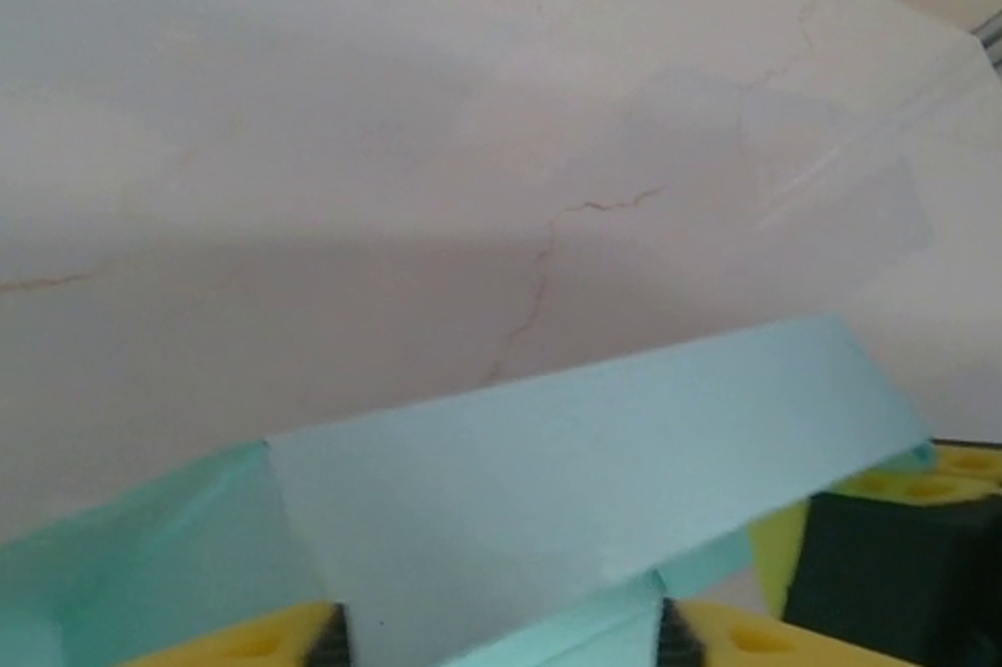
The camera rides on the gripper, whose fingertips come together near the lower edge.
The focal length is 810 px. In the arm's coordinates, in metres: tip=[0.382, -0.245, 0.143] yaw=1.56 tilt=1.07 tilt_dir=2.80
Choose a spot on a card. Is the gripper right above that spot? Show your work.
Card: pixel (573, 464)
Spot straight below the gripper: (443, 661)
Offset right in the image ≈ 0.025 m
Offset up in the image ≈ 0.033 m
Image right, in the arm's axes = (cos(yaw), sin(yaw)) = (cos(1.56), sin(1.56)) = (0.011, 1.000)
Image up, in the arm's axes = (-sin(yaw), cos(yaw)) = (-1.000, 0.011)
Move = offset right × image right + offset up × image up = 0.025 × (0.011, 1.000) + 0.033 × (-1.000, 0.011) = (-0.033, 0.025) m
Target = tip + move = (0.382, -0.245) + (-0.033, 0.025) = (0.349, -0.220) m
Length of the move = √((-0.033)² + 0.025²) = 0.041 m
Lined up (within 0.02 m)? 0.041 ≥ 0.02, so no
